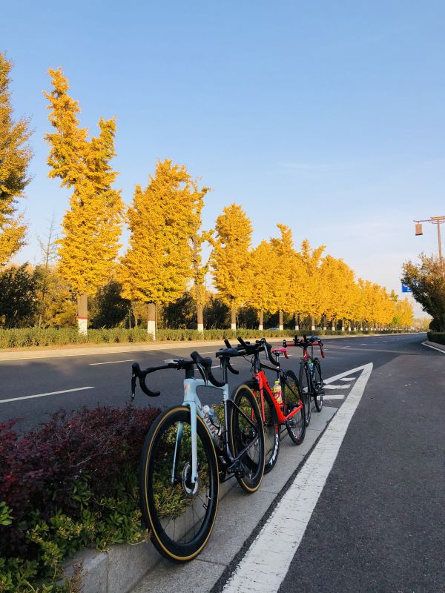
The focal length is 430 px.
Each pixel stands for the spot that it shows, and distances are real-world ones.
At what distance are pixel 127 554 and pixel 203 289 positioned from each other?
3903cm

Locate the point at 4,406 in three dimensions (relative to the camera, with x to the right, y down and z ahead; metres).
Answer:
(-3.42, 1.72, 6.66)

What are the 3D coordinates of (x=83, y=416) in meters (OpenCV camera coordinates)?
(-1.01, 0.87, 3.09)

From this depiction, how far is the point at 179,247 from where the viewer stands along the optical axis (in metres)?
33.4

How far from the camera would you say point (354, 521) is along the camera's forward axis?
316 centimetres

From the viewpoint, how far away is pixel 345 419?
6.65 metres

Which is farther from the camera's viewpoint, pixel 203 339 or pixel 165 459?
pixel 203 339

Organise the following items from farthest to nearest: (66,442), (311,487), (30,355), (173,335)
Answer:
(173,335)
(30,355)
(311,487)
(66,442)

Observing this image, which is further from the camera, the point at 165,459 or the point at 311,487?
the point at 311,487

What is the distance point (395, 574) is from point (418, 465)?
230cm

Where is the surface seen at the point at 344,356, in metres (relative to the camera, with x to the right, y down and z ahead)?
(5.68, 2.78, 19.81)

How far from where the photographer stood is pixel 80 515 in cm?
222

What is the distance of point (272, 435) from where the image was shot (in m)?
4.75

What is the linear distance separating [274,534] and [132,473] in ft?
3.60

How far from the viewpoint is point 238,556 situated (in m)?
2.66

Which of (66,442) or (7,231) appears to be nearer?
(66,442)

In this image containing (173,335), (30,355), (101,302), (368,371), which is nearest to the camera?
(368,371)

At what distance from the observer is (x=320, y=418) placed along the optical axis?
6.71 m

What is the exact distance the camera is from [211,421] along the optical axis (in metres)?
3.04

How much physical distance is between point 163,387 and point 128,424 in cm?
608

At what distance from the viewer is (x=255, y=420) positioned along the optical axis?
3869 millimetres

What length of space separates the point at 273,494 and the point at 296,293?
2093 inches

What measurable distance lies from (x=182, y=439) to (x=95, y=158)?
86.4 feet
